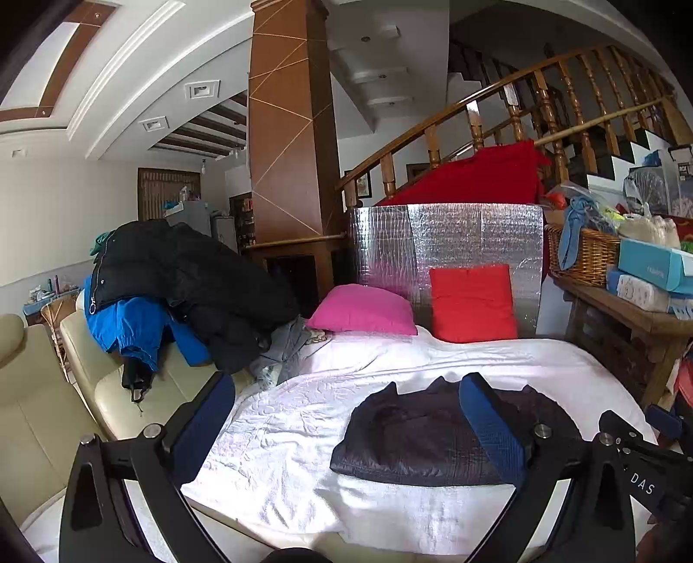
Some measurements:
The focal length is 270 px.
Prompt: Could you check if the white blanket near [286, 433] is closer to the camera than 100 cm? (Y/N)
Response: Y

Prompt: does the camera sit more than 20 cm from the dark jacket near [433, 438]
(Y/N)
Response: Y

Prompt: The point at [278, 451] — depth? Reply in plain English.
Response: About 47 cm from the camera.

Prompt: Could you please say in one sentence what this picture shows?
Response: The picture shows a gripper's view of a cluttered living room, with a dark folded garment on a sheet-covered sofa and a wooden-railed staircase behind it.

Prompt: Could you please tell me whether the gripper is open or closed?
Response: The gripper is open.

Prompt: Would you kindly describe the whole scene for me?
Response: This is an indoor living area with a cream sofa covered by a white sheet, on which lie a folded dark garment, a pink pillow and a red pillow. Black and blue clothing is piled on the left, and a wooden table on the right holds a wicker basket and assorted items. Behind the sofa are a silver foil panel, a brown column and a staircase with wooden railings, while black gripper jaws reach in from the bottom.

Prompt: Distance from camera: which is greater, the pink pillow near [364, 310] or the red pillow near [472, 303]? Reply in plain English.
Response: The red pillow sits farther back.

